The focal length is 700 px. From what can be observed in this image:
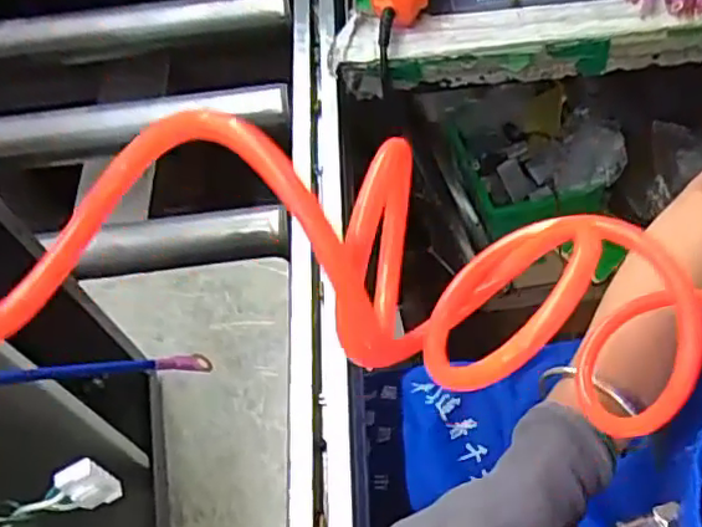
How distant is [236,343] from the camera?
0.517 metres

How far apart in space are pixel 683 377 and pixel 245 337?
335mm

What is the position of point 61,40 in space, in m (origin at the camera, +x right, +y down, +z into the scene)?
(-0.295, -0.229, 0.826)

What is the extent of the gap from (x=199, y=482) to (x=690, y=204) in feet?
1.134

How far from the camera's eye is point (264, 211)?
603mm

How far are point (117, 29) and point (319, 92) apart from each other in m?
0.274

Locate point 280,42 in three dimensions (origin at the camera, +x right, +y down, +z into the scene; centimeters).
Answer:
(-7.2, -24.4, 84.4)

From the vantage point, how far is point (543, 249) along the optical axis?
266 millimetres

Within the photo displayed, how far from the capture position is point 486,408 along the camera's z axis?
531mm

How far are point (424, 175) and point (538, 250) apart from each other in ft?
2.472

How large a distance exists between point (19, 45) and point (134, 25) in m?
0.123

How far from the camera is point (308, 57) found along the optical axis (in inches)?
27.50

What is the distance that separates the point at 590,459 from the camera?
0.320 metres

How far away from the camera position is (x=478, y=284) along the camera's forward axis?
0.922ft

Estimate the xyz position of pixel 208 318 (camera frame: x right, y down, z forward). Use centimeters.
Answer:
(-10.0, 4.3, 53.3)

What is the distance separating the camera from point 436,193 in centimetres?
99.3

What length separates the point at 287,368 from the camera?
499 mm

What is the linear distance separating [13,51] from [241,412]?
558mm
